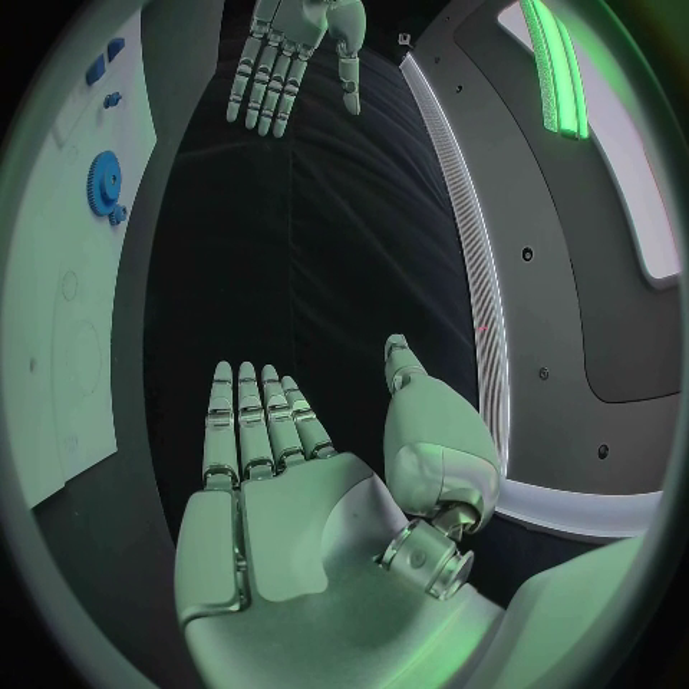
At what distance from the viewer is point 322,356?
0.631 meters

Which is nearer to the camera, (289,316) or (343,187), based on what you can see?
(289,316)

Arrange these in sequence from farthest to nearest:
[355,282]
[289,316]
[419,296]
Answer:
[419,296], [355,282], [289,316]

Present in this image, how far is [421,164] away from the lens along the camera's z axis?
1175 mm

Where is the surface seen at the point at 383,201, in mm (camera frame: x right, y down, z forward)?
(228, -585, 877)

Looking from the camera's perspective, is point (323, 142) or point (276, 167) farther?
point (323, 142)

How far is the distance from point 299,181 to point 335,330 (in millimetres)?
507

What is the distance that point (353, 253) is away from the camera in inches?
29.25

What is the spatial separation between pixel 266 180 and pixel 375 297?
566 millimetres

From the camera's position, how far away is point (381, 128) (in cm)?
101.0

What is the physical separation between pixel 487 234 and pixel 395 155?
0.851m

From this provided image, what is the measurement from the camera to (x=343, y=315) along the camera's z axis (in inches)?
27.09

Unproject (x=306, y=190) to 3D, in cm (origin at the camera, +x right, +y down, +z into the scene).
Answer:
(-13.1, -49.1, 67.4)

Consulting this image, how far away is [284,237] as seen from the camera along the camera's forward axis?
61.3 cm

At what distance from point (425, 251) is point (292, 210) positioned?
0.745 m

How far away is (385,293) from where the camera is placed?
2.603ft

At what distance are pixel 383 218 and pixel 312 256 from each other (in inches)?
17.41

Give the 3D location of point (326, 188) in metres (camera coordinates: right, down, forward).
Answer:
(-0.054, -0.527, 0.720)

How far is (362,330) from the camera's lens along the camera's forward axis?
0.717 meters

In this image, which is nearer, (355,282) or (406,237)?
(355,282)

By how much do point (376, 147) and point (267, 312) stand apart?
1.064m

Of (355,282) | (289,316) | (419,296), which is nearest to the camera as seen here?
(289,316)

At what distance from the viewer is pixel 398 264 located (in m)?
0.854
